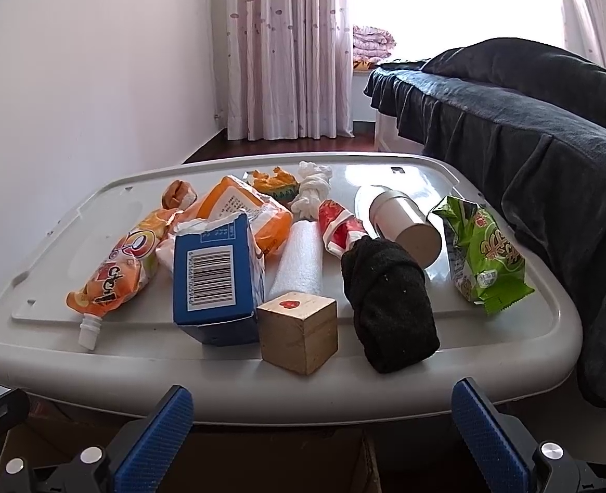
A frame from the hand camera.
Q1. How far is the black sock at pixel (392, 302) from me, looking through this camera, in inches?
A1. Around 6.8 inches

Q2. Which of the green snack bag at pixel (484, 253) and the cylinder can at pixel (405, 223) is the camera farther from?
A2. The cylinder can

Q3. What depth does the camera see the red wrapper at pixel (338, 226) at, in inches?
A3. Around 11.0 inches

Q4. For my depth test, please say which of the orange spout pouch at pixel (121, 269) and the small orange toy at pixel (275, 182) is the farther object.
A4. The small orange toy

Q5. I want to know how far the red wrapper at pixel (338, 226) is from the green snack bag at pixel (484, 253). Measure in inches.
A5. Around 5.0 inches

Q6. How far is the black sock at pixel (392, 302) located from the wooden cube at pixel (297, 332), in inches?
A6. Around 2.2 inches

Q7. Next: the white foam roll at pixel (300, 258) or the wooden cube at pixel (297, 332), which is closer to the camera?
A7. The wooden cube

